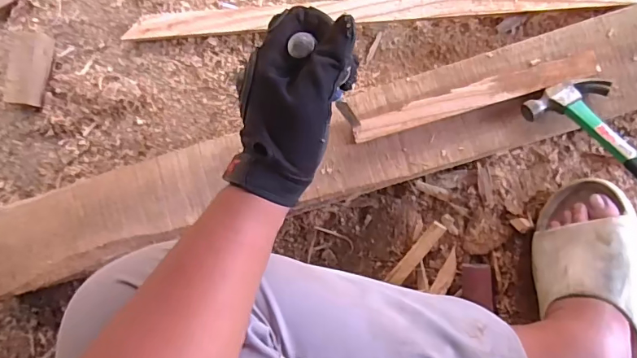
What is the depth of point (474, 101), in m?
0.543
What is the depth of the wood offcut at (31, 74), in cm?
65.2
